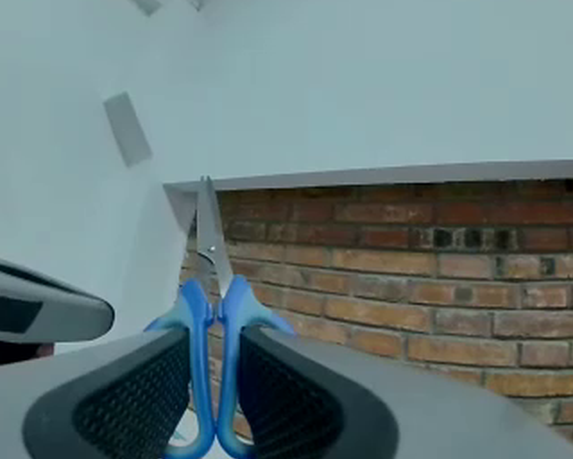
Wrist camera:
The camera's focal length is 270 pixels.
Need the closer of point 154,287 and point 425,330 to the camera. Point 425,330.
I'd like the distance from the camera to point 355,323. Approx. 24.4 in.
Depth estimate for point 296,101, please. Approx. 25.4 in.
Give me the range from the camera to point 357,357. Approx. 3.2 in.
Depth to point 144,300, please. Approx. 28.5 in.
